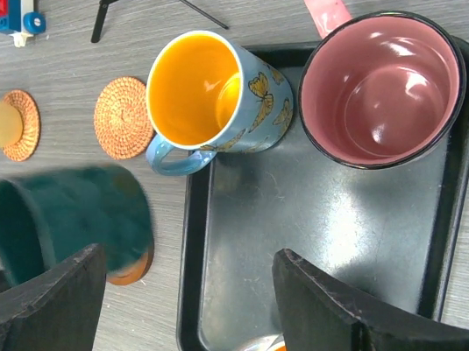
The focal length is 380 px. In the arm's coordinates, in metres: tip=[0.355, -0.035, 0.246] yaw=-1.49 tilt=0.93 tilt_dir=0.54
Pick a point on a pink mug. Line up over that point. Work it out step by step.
Pink mug: at (382, 86)
Going straight down, the gripper lands at: (321, 213)
Offset right in the picture: about 0.050 m
Offset up in the picture: about 0.107 m
Picture right, in the arm's axes = (cos(yaw), sin(yaw)) = (cos(-1.49), sin(-1.49)) = (0.081, -0.997)
Picture up, in the arm's axes = (-sin(yaw), cos(yaw)) = (0.997, 0.081)
Move = offset right * picture right + offset up * picture up = 0.050 * (0.081, -0.997) + 0.107 * (0.997, 0.081) = (0.111, -0.041) m
New position = tip + move = (0.355, -0.035) + (0.111, -0.041) = (0.466, -0.076) m
Distance to move = sqrt(0.111^2 + (-0.041)^2) = 0.118 m
Already lined up (within 0.02 m)? 0.118 >= 0.02, so no
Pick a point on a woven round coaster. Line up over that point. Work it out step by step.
Woven round coaster: at (124, 131)
Going straight down, the gripper lands at: (321, 213)
Offset right in the picture: about -0.234 m
Offset up in the picture: about 0.091 m
Picture right, in the arm's axes = (cos(yaw), sin(yaw)) = (cos(-1.49), sin(-1.49)) = (0.081, -0.997)
Picture up, in the arm's axes = (-sin(yaw), cos(yaw)) = (0.997, 0.081)
Move = offset right * picture right + offset up * picture up = -0.234 * (0.081, -0.997) + 0.091 * (0.997, 0.081) = (0.072, 0.241) m
New position = tip + move = (0.355, -0.035) + (0.072, 0.241) = (0.427, 0.206) m
Distance to move = sqrt(0.072^2 + 0.241^2) = 0.252 m
Already lined up (within 0.02 m)? 0.252 >= 0.02, so no
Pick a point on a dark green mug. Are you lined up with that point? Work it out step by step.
Dark green mug: at (62, 208)
Going straight down, the gripper lands at: (321, 213)
Offset right in the picture: about -0.105 m
Offset up in the picture: about 0.014 m
Picture right, in the arm's axes = (cos(yaw), sin(yaw)) = (cos(-1.49), sin(-1.49)) = (0.081, -0.997)
Picture up, in the arm's axes = (-sin(yaw), cos(yaw)) = (0.997, 0.081)
Move = offset right * picture right + offset up * picture up = -0.105 * (0.081, -0.997) + 0.014 * (0.997, 0.081) = (0.005, 0.106) m
New position = tip + move = (0.355, -0.035) + (0.005, 0.106) = (0.360, 0.071) m
Distance to move = sqrt(0.005^2 + 0.106^2) = 0.106 m
Lined up (within 0.02 m)? 0.106 >= 0.02, so no
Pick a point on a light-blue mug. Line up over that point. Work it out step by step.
Light-blue mug: at (220, 96)
Going straight down, the gripper lands at: (321, 213)
Offset right in the picture: about -0.081 m
Offset up in the picture: about 0.106 m
Picture right, in the arm's axes = (cos(yaw), sin(yaw)) = (cos(-1.49), sin(-1.49)) = (0.081, -0.997)
Picture up, in the arm's axes = (-sin(yaw), cos(yaw)) = (0.997, 0.081)
Move = offset right * picture right + offset up * picture up = -0.081 * (0.081, -0.997) + 0.106 * (0.997, 0.081) = (0.099, 0.089) m
New position = tip + move = (0.355, -0.035) + (0.099, 0.089) = (0.454, 0.054) m
Distance to move = sqrt(0.099^2 + 0.089^2) = 0.133 m
Already lined up (within 0.02 m)? 0.133 >= 0.02, so no
